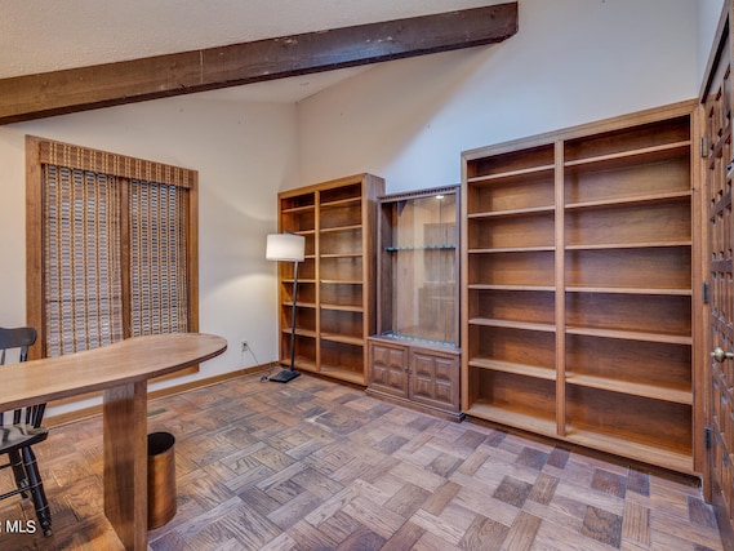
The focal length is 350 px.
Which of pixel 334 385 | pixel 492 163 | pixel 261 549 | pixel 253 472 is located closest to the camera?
pixel 261 549

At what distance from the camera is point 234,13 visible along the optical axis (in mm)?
2364

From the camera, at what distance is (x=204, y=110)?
12.9ft

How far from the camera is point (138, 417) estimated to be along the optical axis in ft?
5.21

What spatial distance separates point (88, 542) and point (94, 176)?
9.58 feet

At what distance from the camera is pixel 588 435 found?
94.7 inches

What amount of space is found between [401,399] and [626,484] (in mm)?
1757

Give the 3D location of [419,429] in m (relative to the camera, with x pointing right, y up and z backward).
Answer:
(0.44, -1.24, -2.82)

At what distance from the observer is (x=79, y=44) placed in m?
2.35

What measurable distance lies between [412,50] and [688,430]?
3.35 metres

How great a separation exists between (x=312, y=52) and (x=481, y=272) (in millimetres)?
2246

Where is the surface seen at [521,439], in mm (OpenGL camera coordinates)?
(1183, -1244, -2617)

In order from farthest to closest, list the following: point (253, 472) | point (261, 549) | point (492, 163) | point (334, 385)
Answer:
1. point (334, 385)
2. point (492, 163)
3. point (253, 472)
4. point (261, 549)

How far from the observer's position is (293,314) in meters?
4.15

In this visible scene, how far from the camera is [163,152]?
12.0ft

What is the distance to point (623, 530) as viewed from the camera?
1.68 meters

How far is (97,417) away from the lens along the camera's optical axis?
325cm

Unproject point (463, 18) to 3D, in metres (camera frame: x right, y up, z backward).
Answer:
(0.79, 2.08, -2.81)

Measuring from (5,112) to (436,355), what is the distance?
3709mm

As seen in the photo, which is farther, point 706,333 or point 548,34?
point 548,34

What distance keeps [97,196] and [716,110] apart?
449cm

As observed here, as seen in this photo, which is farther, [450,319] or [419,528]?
[450,319]
